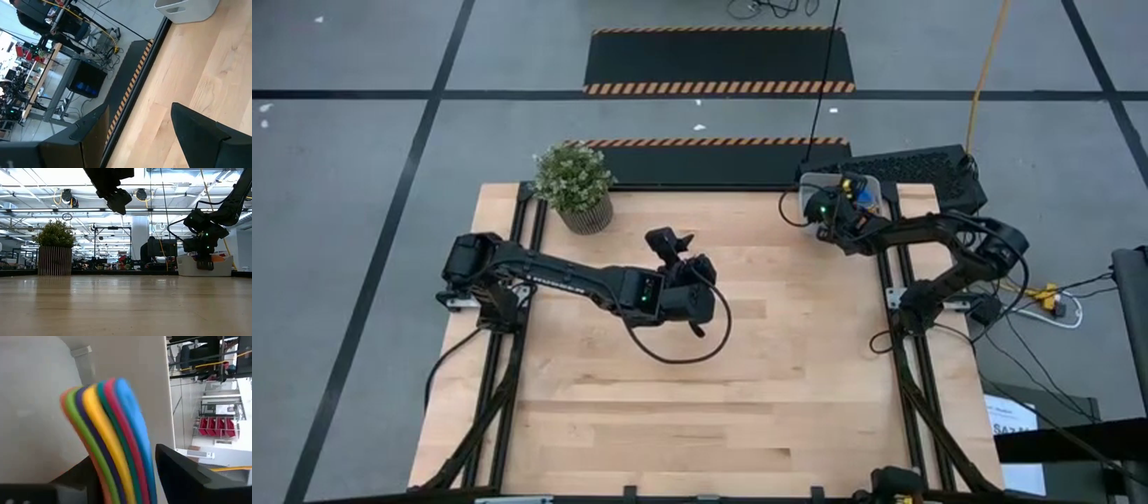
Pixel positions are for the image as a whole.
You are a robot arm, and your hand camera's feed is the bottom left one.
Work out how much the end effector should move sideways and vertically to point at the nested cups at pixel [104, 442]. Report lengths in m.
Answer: 0.015 to the left / 0.024 up
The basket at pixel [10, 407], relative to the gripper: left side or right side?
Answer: left
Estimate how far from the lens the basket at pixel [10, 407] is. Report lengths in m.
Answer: 0.091
